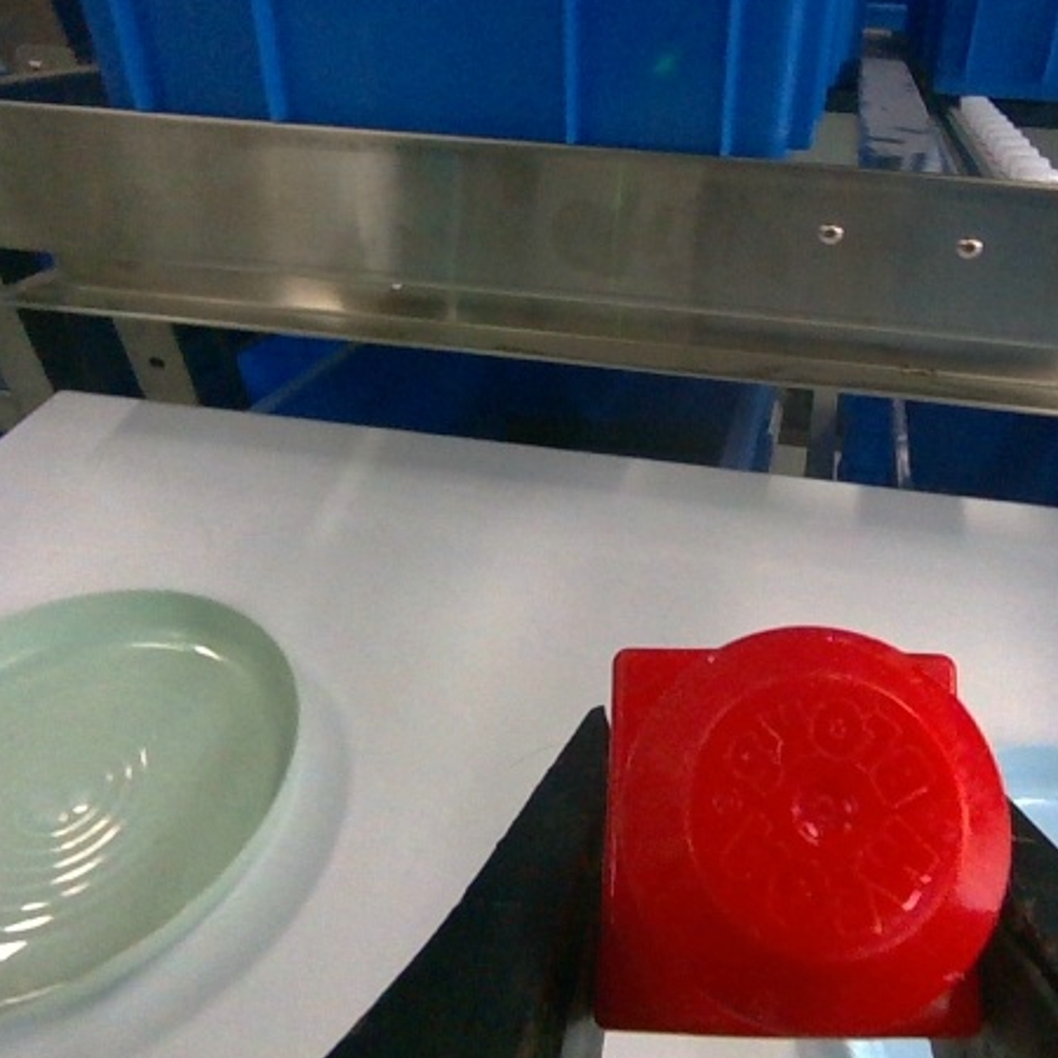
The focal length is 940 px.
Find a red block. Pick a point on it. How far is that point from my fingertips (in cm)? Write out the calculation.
Where the fingertips would meet: pixel (755, 742), depth: about 10.1 cm
Red block: pixel (809, 833), depth: about 6.8 cm
Forward = object depth - fingertip depth = 6.8 - 10.1 = -3.3 cm
Right of the fingertips: about 0.1 cm
Down from the fingertips: about -0.1 cm
Distance = sqrt(forward^2 + right^2 + down^2) = sqrt((-3.3)^2 + 0.1^2 + (-0.1)^2) = 3.3 cm
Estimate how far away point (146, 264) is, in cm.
48.0
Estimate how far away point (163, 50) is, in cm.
41.2
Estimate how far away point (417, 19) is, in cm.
38.4
